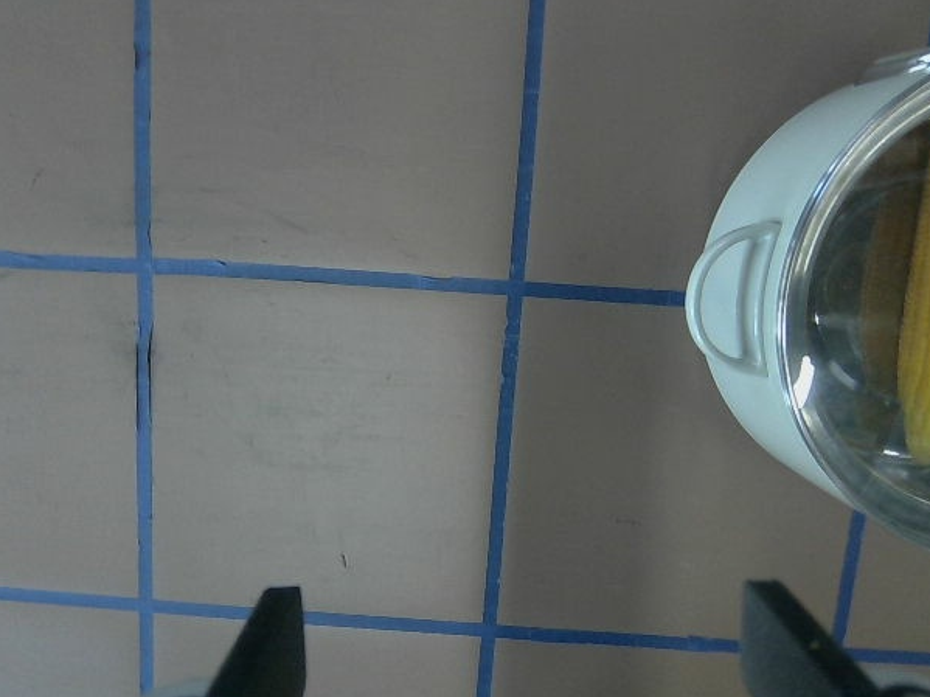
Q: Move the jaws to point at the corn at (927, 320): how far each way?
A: 9.2 inches right and 1.8 inches up
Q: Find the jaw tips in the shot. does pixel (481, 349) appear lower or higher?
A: higher
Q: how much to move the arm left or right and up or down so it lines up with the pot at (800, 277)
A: 5.5 inches right and 2.7 inches up
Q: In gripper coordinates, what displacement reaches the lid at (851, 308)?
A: 8.6 inches right, 1.9 inches up and 10.6 inches forward
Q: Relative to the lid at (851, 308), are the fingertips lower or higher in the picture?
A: lower
